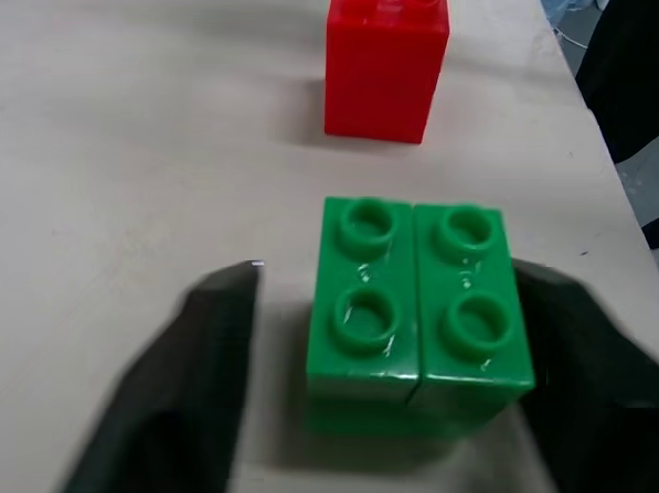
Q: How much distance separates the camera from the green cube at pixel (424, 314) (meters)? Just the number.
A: 0.072
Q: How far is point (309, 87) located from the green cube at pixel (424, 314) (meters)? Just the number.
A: 0.108
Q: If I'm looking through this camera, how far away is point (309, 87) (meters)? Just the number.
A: 0.153
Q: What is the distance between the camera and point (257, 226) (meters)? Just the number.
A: 0.119
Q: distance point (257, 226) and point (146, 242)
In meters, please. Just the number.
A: 0.029
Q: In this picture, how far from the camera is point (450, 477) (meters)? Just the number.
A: 0.084
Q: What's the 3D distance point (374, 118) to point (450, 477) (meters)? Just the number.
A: 0.099
